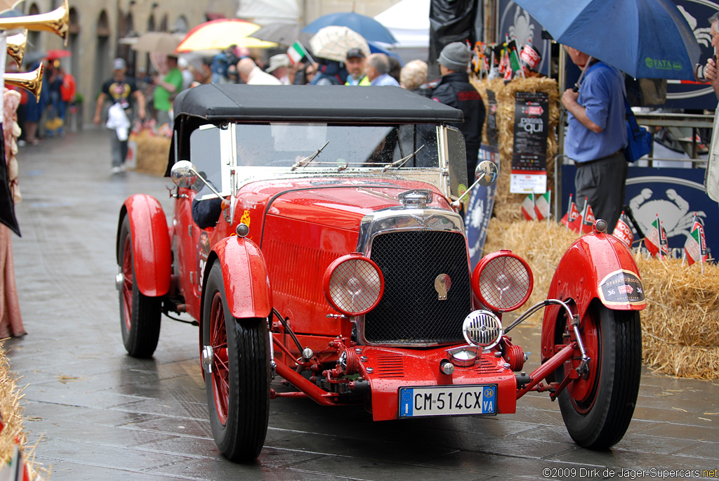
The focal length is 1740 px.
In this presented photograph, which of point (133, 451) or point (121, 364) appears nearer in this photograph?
point (133, 451)

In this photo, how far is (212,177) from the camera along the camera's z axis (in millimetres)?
9859

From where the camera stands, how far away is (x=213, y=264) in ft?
26.7

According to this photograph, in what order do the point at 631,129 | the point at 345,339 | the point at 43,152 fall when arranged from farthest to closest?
1. the point at 43,152
2. the point at 631,129
3. the point at 345,339

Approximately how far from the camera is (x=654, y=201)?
14.4 metres

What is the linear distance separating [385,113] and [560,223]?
18.2 ft

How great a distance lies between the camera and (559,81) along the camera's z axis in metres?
16.1

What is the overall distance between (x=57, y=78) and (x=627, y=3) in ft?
146

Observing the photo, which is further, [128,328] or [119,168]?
[119,168]

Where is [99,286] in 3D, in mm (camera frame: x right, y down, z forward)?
(-2404, 422, 16125)

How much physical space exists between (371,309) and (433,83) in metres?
9.81

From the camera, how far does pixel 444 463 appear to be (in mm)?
7719

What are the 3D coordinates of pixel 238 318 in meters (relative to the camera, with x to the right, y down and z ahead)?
(-0.50, 0.32, 7.27)

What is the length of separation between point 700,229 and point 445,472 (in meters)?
4.30

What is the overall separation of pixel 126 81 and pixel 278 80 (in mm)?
18816

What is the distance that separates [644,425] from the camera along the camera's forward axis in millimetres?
8891

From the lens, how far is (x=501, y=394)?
24.2 feet

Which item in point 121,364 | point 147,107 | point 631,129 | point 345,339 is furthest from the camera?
point 147,107

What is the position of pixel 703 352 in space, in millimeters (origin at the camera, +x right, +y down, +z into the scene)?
(2122, 694, 10773)

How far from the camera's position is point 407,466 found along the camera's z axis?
7602 millimetres

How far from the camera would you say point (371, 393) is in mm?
7191

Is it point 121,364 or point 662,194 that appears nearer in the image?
point 121,364

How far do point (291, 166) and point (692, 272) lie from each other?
288 centimetres
